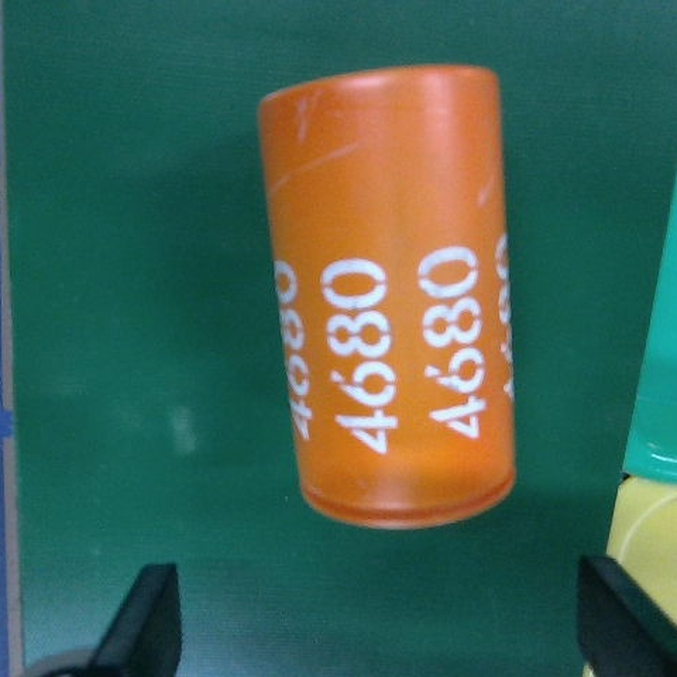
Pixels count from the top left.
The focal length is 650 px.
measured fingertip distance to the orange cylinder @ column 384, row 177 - 9.9 centimeters.
